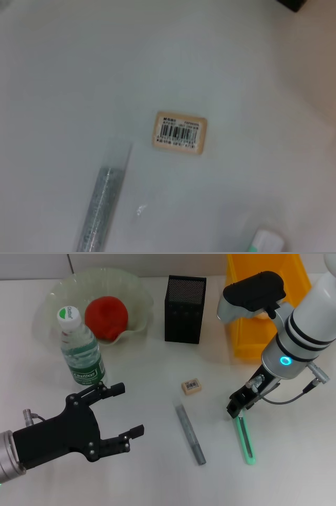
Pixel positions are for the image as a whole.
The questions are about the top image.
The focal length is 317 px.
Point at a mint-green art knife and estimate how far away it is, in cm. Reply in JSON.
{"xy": [267, 243], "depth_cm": 18.2}
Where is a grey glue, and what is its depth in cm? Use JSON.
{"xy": [102, 207], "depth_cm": 20.1}
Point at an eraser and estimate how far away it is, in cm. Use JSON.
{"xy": [179, 132], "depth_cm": 19.7}
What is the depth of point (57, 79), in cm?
22.1
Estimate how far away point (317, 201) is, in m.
0.188
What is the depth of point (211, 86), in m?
0.206
